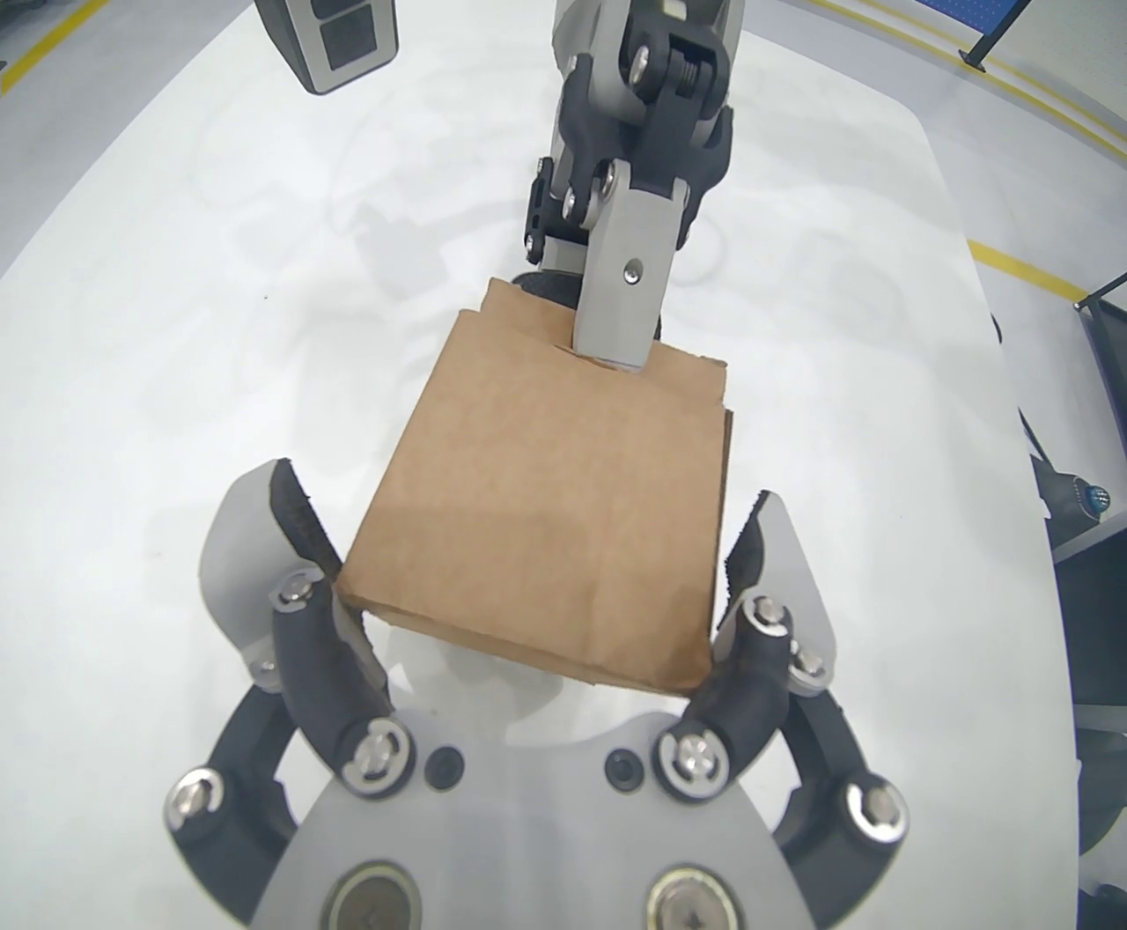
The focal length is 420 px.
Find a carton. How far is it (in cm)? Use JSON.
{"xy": [548, 495], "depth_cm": 10.1}
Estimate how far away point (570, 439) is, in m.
0.108
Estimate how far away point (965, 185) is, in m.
1.480
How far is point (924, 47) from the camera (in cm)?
186.8
